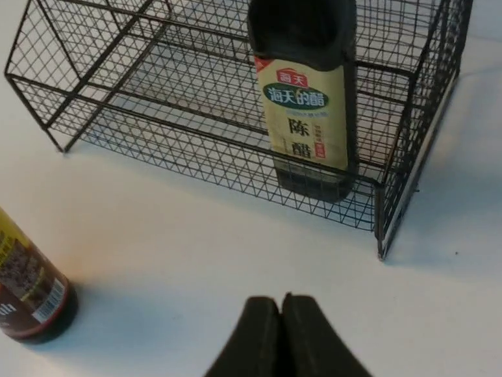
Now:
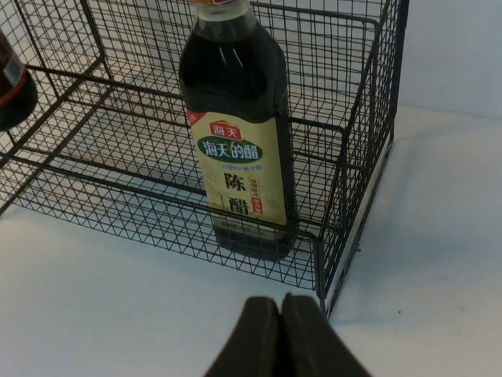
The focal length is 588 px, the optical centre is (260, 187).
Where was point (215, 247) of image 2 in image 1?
[275, 188]
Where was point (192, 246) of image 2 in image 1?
[253, 186]
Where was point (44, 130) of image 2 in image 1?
[108, 65]
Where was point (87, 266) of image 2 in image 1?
[154, 201]
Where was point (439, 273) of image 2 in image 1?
[501, 216]
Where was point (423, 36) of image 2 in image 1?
out of view
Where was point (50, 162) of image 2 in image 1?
[115, 99]
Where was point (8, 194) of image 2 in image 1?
[76, 129]
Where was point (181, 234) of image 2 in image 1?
[242, 175]
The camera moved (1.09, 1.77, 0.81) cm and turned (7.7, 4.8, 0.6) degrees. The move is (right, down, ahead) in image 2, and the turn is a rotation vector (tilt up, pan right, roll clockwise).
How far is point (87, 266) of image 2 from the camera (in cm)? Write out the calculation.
Match in image 1: (154, 201)
Lens distortion: small
Corrected for the turn = (154, 201) rotated by (-7.7, -4.8, -0.6) degrees = (101, 283)
Parallax in y = 283 - 266 = 17 px
Pixels from centre = 283 - 187 = 96 px
Depth = (focal length * move down - pixels from centre * move ahead) / parallax = (588 * 1.77 - 96 * 0.81) / 17 = (1040.76 - 77.76) / 17 = 963 / 17 = 56.6 cm
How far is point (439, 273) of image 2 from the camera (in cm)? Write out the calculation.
Match in image 1: (501, 216)
Lens distortion: small
Corrected for the turn = (501, 216) rotated by (-7.7, -4.8, -0.6) degrees = (449, 292)
Parallax in y = 292 - 273 = 19 px
Pixels from centre = 292 - 187 = 105 px
Depth = (focal length * move down - pixels from centre * move ahead) / parallax = (588 * 1.77 - 105 * 0.81) / 19 = (1040.76 - 85.05) / 19 = 955.71 / 19 = 50.3 cm
